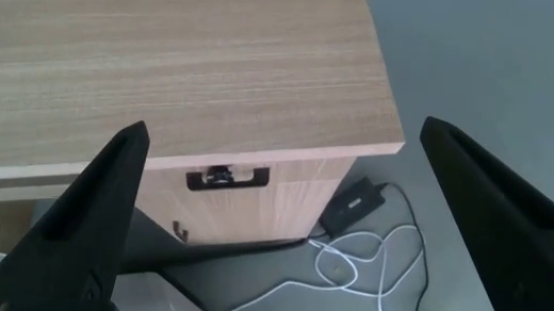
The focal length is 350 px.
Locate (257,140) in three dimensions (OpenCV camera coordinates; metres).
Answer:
(-0.022, -0.016, 0.373)

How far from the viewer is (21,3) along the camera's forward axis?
42.4cm

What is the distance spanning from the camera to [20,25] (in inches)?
16.11

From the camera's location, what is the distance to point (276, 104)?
0.392 meters

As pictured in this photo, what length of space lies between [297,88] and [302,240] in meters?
0.724

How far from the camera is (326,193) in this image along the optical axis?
581 mm

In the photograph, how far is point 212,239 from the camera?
2.838ft

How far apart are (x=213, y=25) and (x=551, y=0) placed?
1749mm

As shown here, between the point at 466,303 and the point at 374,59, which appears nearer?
the point at 374,59

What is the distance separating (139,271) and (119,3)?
775 mm

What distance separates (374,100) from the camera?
407 millimetres

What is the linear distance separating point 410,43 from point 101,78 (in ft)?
4.233

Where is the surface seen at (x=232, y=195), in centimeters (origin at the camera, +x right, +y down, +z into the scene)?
(-7.2, 6.5, 56.1)

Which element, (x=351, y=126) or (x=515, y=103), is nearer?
(x=351, y=126)

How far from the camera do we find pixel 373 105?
0.404m

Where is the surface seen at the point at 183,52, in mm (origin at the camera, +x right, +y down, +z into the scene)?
(-112, -124, 410)

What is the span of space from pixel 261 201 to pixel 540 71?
4.458 feet

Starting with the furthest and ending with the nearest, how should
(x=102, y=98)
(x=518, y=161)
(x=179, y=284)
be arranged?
(x=518, y=161) > (x=179, y=284) > (x=102, y=98)

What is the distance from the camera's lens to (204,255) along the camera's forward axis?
1001 millimetres

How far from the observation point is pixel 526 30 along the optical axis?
1.462 m

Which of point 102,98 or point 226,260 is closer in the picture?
point 102,98

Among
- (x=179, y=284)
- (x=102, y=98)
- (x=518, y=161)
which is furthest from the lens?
(x=518, y=161)

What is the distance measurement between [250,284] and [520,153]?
1.016m
